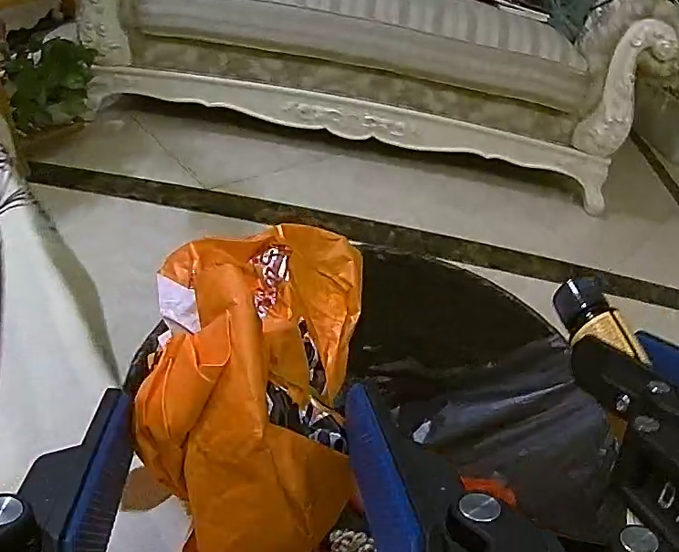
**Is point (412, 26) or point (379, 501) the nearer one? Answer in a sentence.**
Point (379, 501) sits closer.

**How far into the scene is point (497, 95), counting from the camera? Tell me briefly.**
Estimated at 1.45 metres.

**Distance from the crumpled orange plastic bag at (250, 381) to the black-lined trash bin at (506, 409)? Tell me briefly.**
0.27 metres or so.

